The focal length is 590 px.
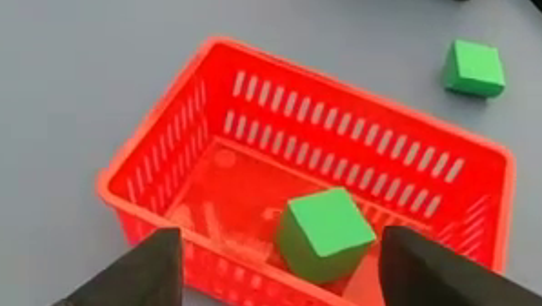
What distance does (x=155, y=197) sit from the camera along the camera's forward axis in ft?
0.863

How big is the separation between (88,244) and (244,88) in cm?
10.7

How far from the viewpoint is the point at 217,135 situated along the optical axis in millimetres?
310

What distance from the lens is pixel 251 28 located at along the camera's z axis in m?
0.389

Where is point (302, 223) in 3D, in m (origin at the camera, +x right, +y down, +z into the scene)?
(0.013, 0.030, 0.257)

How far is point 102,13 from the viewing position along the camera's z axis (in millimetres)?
369

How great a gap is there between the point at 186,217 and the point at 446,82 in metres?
0.197

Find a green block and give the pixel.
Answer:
[326,228]

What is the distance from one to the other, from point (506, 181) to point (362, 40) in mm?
170

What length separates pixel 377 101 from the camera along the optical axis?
27.9cm

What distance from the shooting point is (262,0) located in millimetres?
411

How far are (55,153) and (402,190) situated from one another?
17.6cm

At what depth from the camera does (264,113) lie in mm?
301

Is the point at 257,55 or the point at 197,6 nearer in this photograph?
the point at 257,55

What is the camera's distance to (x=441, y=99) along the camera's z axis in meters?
0.378

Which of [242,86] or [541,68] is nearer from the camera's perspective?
[242,86]

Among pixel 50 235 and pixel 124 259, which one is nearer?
pixel 124 259

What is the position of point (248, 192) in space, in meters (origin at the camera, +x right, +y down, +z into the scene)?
(-0.012, 0.020, 0.296)
